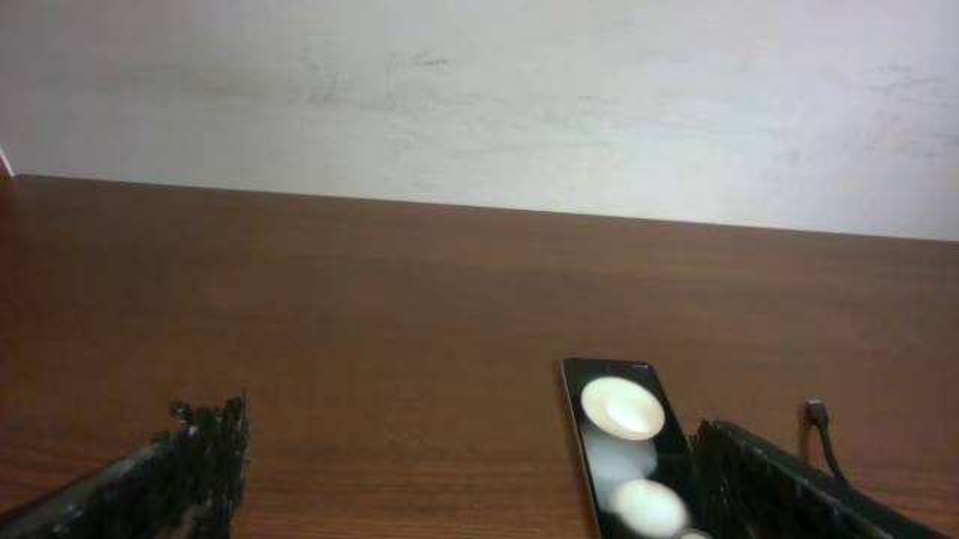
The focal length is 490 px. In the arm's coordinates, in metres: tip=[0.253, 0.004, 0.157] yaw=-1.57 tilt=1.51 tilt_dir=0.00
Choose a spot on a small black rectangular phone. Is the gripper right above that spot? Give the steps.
Small black rectangular phone: at (634, 448)
Spot straight below the gripper: below the image
Error right in the image ≈ 0.110 m
Error up in the image ≈ 0.148 m
Image right, in the arm's axes = (cos(yaw), sin(yaw)) = (cos(-1.57), sin(-1.57)) = (0.001, -1.000)
Image up, in the arm's axes = (-sin(yaw), cos(yaw)) = (1.000, 0.001)
Move = error right · image right + error up · image up = 0.110 · (0.001, -1.000) + 0.148 · (1.000, 0.001) = (0.148, -0.110) m
Goal = tip + move = (0.253, 0.004) + (0.148, -0.110) = (0.401, -0.106) m
Length of the move = √(0.148² + (-0.110)²) = 0.184 m
Lined up (within 0.02 m)? 0.184 ≥ 0.02, so no
